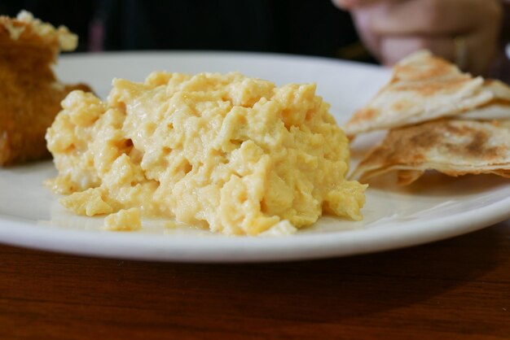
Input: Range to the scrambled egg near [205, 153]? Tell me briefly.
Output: The camera is separated from the scrambled egg near [205, 153] by 306 mm.
